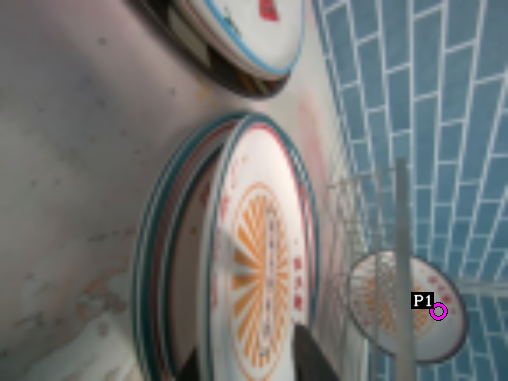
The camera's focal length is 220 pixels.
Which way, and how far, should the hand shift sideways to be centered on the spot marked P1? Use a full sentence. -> In the left-right direction, the spot marked P1 is displaced from the claw by 0.313 m right.
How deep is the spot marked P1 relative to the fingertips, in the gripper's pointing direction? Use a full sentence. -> Only counting the approach direction, the spot marked P1 is forward of the fingertip plane by 0.188 m.
